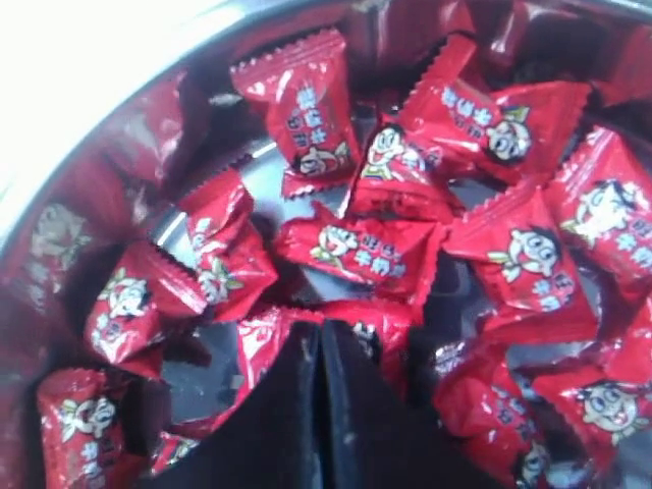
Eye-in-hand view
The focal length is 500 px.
Q1. What's the camera depth reading for the point at [324, 348] in millimetres? Answer in JSON.
A1. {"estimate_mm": 101}

Q2. The point at [289, 419] and the point at [289, 242]: which one is nearer to the camera? Answer in JSON.
A2. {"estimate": "point at [289, 419]"}

Q3. Depth estimate for the point at [54, 345], please. [millimetres] Answer in JSON.
A3. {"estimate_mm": 141}

Q4. Can you tell how far the red candy at [371, 323] is from the camera in millimetres? Answer in JSON.
A4. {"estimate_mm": 123}

Q5. What is the depth value of the point at [330, 220] in millimetres? Answer in JSON.
A5. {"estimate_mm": 128}

